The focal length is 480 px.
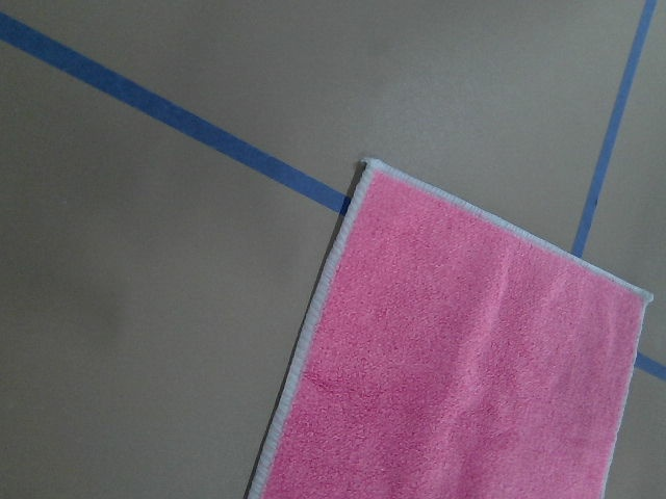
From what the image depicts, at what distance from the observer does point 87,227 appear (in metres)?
0.204

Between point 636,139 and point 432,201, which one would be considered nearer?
point 432,201

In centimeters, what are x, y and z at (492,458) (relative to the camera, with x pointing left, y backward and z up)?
(-9.4, -28.3, -12.2)

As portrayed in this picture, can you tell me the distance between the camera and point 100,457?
0.673 ft

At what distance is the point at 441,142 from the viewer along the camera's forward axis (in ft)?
0.899

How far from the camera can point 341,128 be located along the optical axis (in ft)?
0.819

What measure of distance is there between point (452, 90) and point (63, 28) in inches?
7.70

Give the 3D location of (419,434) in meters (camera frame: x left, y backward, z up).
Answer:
(-0.047, -0.263, -0.099)

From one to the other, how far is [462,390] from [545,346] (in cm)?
6.8

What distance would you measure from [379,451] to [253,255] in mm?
123

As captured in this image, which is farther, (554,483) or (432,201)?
(554,483)

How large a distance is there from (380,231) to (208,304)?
96 millimetres

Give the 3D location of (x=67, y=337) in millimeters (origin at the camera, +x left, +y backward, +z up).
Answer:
(111, -201, -36)

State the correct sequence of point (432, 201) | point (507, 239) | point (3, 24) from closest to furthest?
point (3, 24) < point (432, 201) < point (507, 239)

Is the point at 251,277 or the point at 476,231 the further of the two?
the point at 476,231

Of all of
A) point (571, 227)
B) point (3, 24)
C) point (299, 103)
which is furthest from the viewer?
point (571, 227)

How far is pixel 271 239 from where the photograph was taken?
235mm

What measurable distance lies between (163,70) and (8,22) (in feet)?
0.198

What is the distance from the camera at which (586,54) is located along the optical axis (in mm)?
318

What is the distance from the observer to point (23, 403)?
0.194 meters

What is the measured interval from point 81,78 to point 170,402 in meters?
0.145

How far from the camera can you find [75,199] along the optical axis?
0.202 metres

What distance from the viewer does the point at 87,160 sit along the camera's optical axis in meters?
0.204
